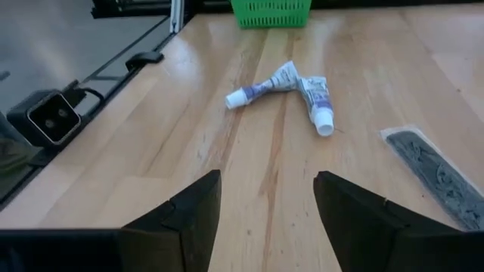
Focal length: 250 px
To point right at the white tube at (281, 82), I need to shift thirty-five millimetres to the right and fourteen millimetres up.
